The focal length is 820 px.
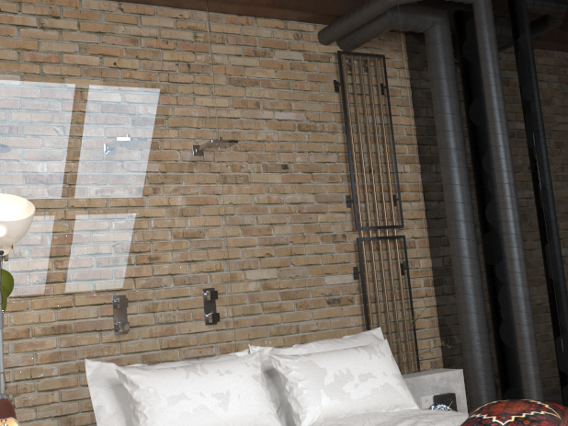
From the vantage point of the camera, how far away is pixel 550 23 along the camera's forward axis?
5.41m

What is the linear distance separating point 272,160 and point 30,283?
5.02 ft

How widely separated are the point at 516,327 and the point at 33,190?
127 inches

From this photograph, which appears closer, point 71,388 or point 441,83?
point 71,388

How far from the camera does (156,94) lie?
4478mm

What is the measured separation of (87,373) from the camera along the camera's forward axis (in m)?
3.86

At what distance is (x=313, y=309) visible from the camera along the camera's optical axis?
4.77m

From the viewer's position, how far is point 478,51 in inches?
237

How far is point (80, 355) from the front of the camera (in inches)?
161

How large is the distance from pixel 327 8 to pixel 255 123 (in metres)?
0.96

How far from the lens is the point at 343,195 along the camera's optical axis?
4982 mm

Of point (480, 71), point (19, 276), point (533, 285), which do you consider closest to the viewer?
point (19, 276)

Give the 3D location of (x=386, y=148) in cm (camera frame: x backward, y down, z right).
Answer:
(-520, -41, 66)

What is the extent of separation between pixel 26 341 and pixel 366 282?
2012 mm

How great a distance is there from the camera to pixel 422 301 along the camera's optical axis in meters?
5.16

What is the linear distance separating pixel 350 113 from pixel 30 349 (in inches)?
92.7

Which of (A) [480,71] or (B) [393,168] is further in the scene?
(A) [480,71]

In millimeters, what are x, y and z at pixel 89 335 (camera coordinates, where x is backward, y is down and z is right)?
(-4122, 607, -967)

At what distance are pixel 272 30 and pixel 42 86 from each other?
1440 mm

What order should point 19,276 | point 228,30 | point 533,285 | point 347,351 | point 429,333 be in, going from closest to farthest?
point 19,276 < point 347,351 < point 228,30 < point 429,333 < point 533,285

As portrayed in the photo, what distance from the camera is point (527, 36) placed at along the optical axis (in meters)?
5.60

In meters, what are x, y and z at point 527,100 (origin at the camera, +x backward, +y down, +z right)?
(-5.62, -0.78, 1.70)
